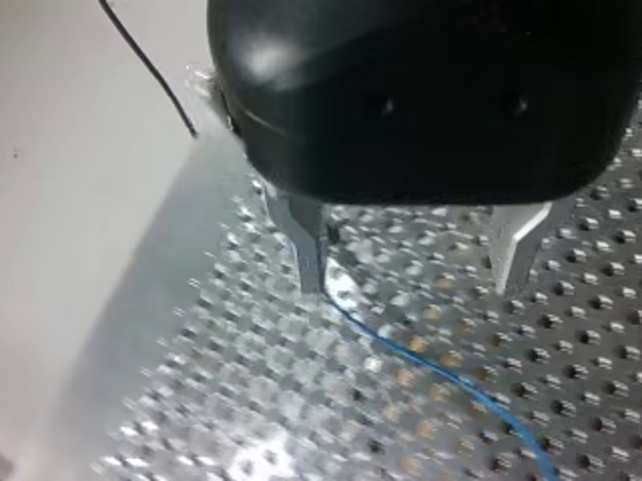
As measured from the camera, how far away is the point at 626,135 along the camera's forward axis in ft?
1.124

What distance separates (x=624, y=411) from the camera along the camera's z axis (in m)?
0.295

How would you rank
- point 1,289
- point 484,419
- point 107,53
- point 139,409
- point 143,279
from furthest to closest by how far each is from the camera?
point 107,53 > point 1,289 > point 143,279 > point 139,409 > point 484,419

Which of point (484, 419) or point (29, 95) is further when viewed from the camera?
point (29, 95)

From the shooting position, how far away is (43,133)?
1.358m

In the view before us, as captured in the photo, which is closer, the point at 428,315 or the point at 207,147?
the point at 428,315

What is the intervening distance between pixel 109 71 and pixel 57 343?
58.7 cm

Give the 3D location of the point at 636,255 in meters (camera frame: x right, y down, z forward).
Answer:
(0.170, 0.008, 0.318)

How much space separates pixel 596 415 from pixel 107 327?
0.290 metres

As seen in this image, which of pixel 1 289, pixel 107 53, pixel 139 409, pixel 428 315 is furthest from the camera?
pixel 107 53

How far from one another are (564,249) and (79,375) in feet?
0.980

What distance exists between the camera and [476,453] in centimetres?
30.9

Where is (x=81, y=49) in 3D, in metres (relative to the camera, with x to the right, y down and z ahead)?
(-0.527, -0.423, 1.408)

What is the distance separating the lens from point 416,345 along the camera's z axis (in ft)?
1.101

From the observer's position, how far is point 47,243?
1261mm

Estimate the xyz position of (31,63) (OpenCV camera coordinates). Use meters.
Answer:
(-0.650, -0.399, 1.441)

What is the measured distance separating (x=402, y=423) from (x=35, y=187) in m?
1.194

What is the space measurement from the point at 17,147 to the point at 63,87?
0.163 m

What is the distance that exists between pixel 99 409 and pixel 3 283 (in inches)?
40.03

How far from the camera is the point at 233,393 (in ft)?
1.166

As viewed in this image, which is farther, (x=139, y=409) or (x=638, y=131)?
(x=139, y=409)

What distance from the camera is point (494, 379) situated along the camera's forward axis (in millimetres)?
318

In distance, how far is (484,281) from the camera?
335 mm
